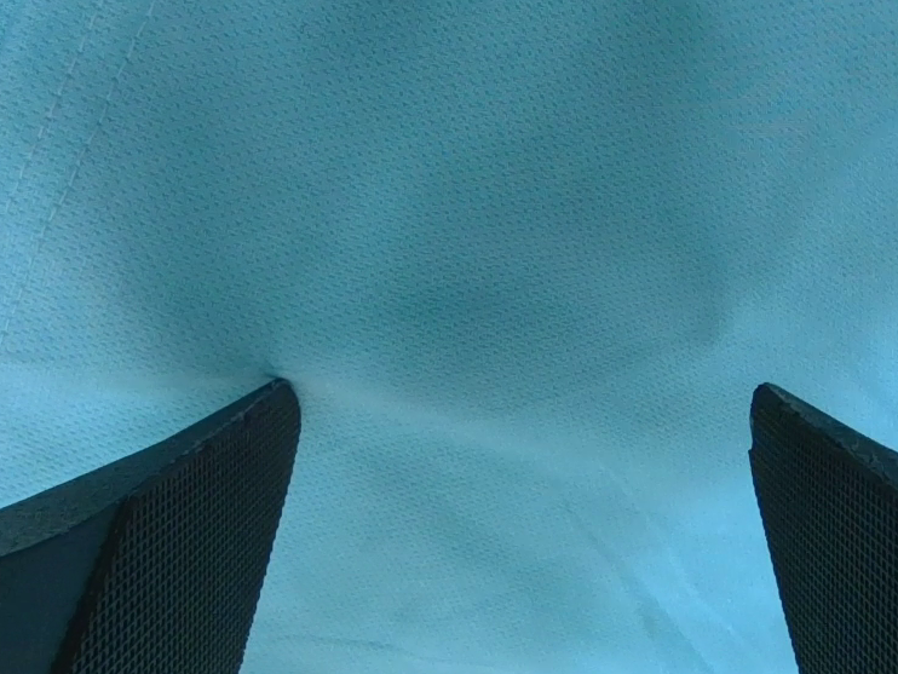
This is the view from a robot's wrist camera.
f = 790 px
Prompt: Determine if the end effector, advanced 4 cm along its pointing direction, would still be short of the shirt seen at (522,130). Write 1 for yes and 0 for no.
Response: 0

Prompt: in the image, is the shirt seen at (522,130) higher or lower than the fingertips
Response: higher

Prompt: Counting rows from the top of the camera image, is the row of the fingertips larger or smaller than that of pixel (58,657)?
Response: smaller

